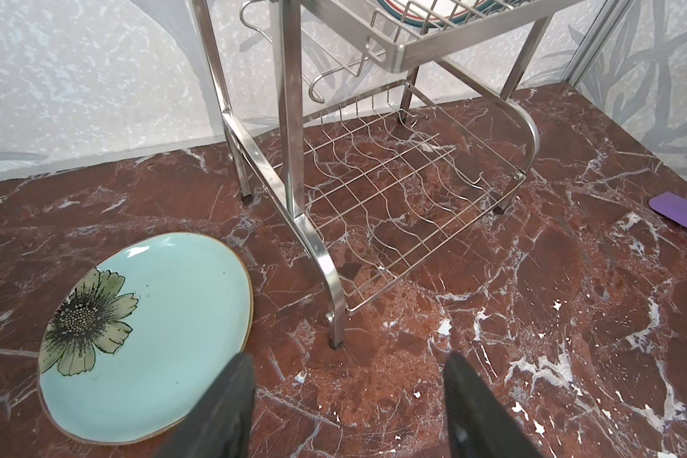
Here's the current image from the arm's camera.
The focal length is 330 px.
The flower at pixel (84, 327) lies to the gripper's left.
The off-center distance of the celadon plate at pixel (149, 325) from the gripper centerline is nine inches to the left.
